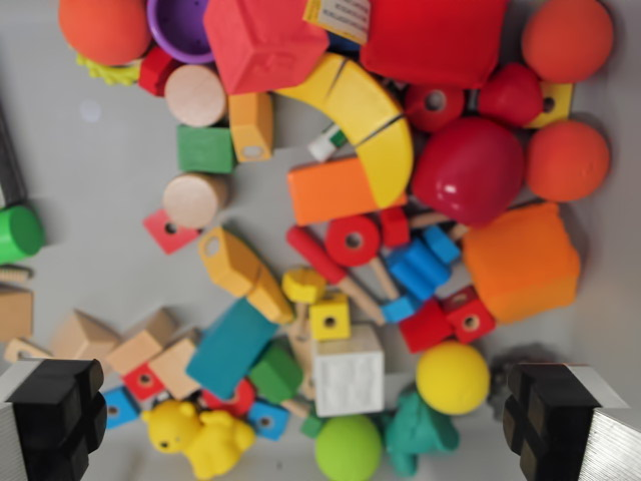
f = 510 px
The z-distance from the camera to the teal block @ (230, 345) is seventeen inches.
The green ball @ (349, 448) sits eighteen inches from the camera.
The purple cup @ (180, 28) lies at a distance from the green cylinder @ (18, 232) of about eight inches.
